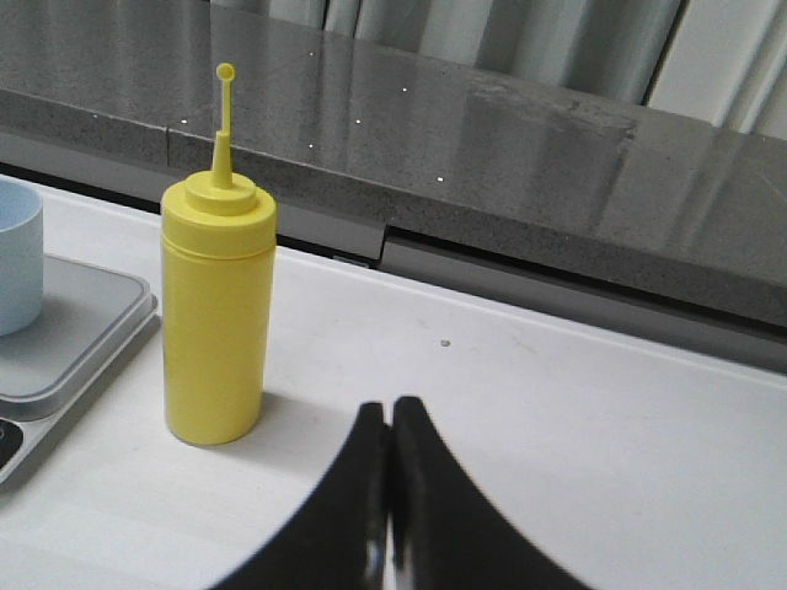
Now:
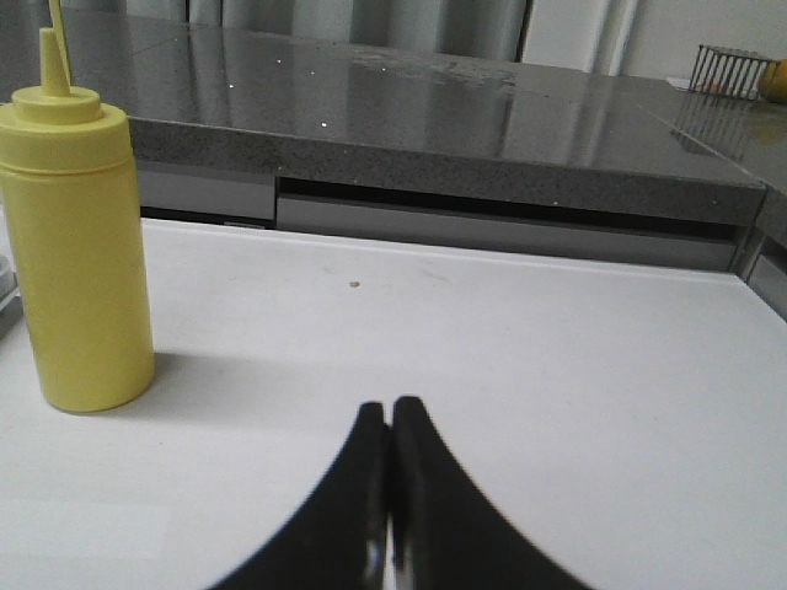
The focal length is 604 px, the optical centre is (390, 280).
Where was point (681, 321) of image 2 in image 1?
[770, 437]
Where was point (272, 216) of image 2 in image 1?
[377, 257]
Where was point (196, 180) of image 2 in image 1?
[314, 214]
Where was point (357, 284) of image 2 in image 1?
[447, 343]
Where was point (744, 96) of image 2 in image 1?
out of view
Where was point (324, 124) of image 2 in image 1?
[439, 177]
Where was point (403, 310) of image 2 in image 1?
[489, 380]
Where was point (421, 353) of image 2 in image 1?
[500, 431]
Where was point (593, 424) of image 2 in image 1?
[659, 543]
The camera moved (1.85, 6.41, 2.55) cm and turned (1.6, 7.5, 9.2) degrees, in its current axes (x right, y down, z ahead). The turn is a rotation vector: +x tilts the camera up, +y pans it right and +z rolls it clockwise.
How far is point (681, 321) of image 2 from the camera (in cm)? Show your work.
In image 1: (770, 437)
Lens distortion: small
With the camera's turn undone = (770, 437) rotated by (-1.6, -7.5, -9.2) degrees = (689, 390)
Disparity in y = 390 - 321 = 69 px
Pixels from centre = 390 - 280 = 110 px
Depth = (focal length · move down - pixels from centre · move ahead) / disparity = (604 · 6.41 - 110 · 2.55) / 69 = (3871.64 - 280.5) / 69 = 3591.14 / 69 = 52.0 cm
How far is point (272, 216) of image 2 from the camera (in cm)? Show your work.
In image 1: (377, 257)
Lens distortion: small
With the camera's turn undone = (377, 257) rotated by (-1.6, -7.5, -9.2) degrees = (295, 282)
Disparity in y = 282 - 216 = 66 px
Pixels from centre = 282 - 280 = 2 px
Depth = (focal length · move down - pixels from centre · move ahead) / disparity = (604 · 6.41 - 2 · 2.55) / 66 = (3871.64 - 5.1) / 66 = 3866.54 / 66 = 58.6 cm
